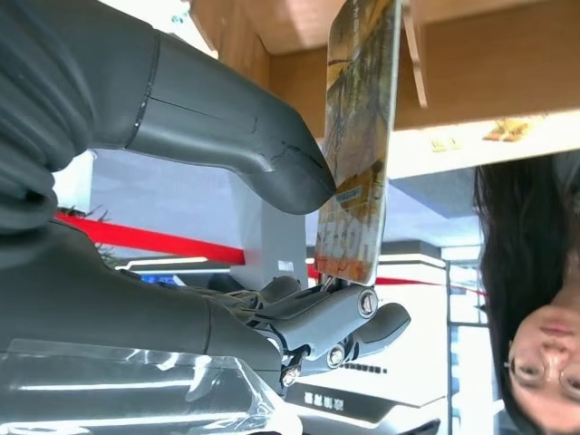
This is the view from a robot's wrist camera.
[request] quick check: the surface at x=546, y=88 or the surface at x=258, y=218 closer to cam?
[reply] The surface at x=546, y=88
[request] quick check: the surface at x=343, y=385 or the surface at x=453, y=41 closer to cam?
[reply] The surface at x=453, y=41
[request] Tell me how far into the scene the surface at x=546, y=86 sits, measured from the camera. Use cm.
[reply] Approx. 19.9 cm
